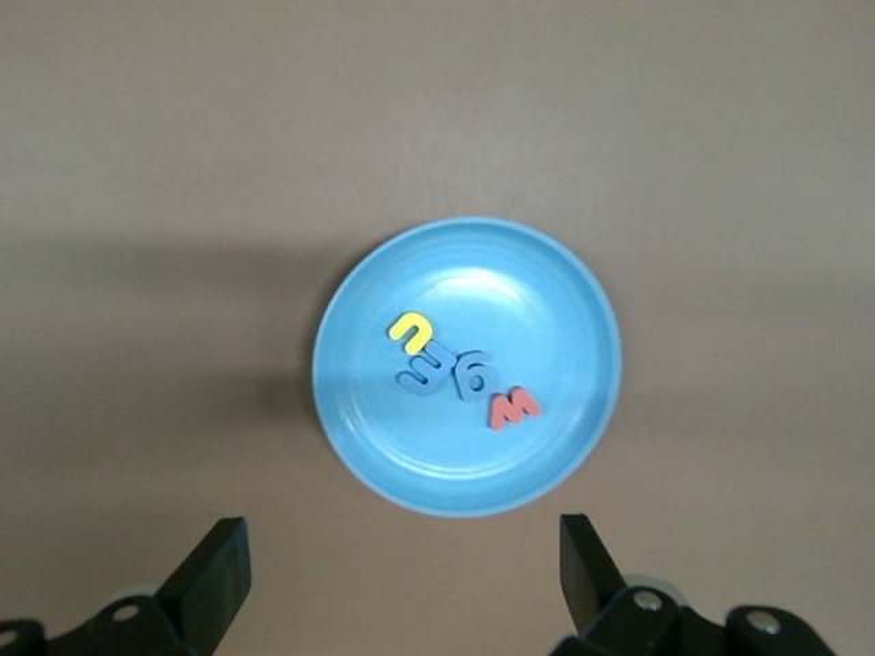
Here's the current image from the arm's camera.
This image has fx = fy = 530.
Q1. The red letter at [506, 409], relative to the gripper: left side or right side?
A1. right

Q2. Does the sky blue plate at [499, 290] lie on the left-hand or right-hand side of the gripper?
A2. right

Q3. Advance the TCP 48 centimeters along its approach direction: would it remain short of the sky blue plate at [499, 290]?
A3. no

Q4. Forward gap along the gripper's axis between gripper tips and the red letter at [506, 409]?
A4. about 20.5 centimeters

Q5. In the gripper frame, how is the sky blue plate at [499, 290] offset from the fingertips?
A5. 5.3 centimeters right, then 6.3 centimeters up, then 20.5 centimeters forward

